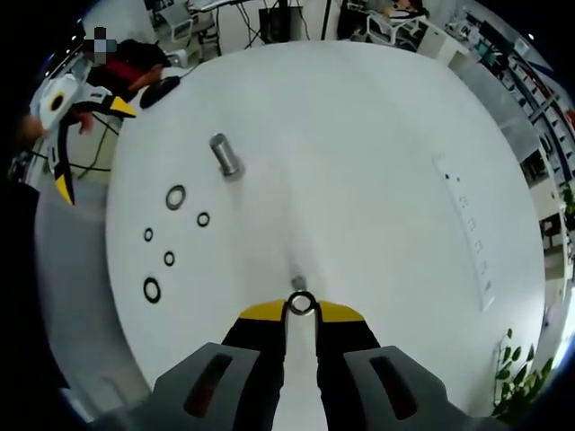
<question>Checking: how far is pixel (410, 208) from pixel (154, 151), in cm? Just the number.</question>
<answer>40.3</answer>
<question>Pixel (224, 162) is how far from pixel (391, 329), in cm? Just the number.</question>
<answer>27.7</answer>
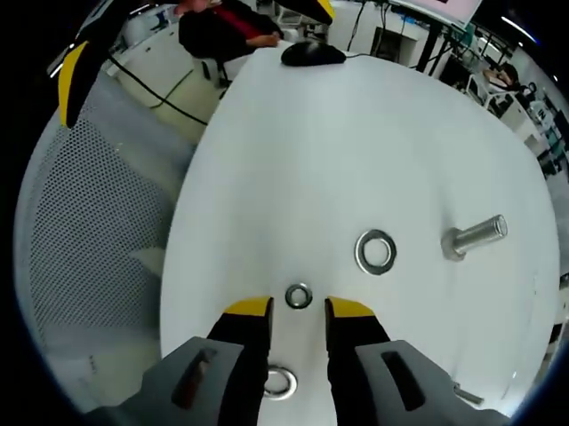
<question>Checking: how far is the small washer at (298, 297) from pixel (335, 198), in cm? Just the number.</question>
<answer>8.1</answer>
<question>Pixel (265, 157) is how far from pixel (274, 332), in cm? Just the number.</question>
<answer>14.3</answer>
